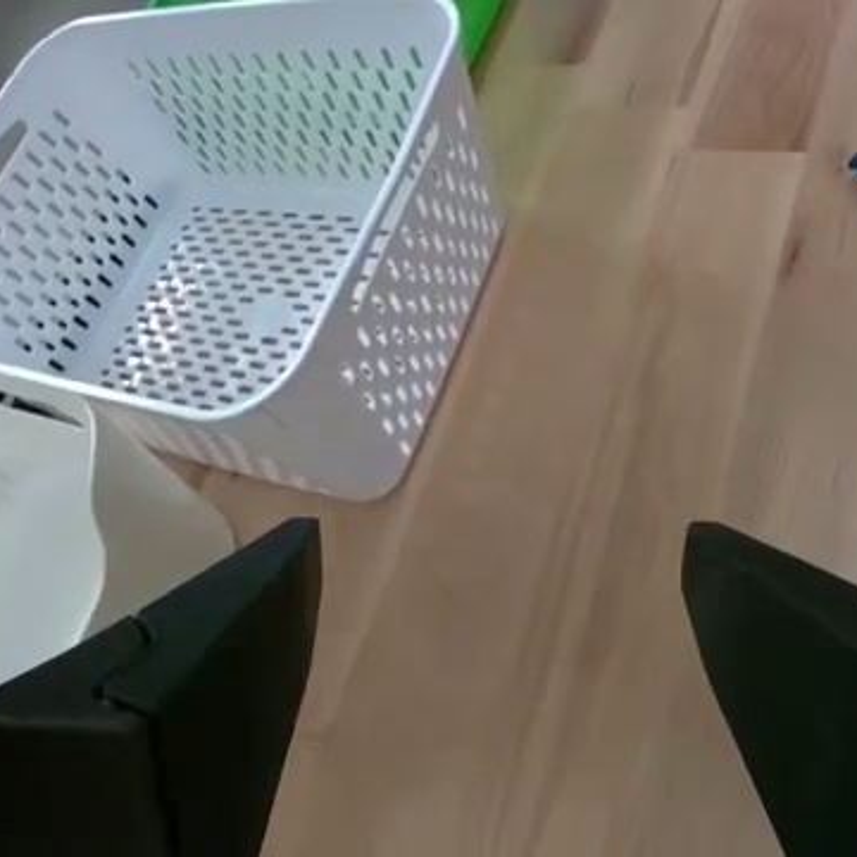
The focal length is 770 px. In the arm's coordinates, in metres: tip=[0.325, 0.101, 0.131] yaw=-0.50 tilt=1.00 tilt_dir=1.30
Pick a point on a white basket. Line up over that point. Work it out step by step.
White basket: pixel (198, 246)
Where the gripper would land: (624, 749)
Gap right in the picture: about -0.154 m
Gap up in the picture: about 0.217 m
Picture right, in the arm's axes = (cos(yaw), sin(yaw)) = (cos(-0.50), sin(-0.50)) = (0.878, -0.479)
Picture up, in the arm's axes = (-sin(yaw), cos(yaw)) = (0.479, 0.878)
Move = gap right * picture right + gap up * picture up = -0.154 * (0.878, -0.479) + 0.217 * (0.479, 0.878) = (-0.031, 0.264) m
Goal = tip + move = (0.325, 0.101) + (-0.031, 0.264) = (0.294, 0.365) m
Distance to move = sqrt((-0.031)^2 + 0.264^2) = 0.266 m
Already lined up (within 0.02 m)? 0.266 >= 0.02, so no
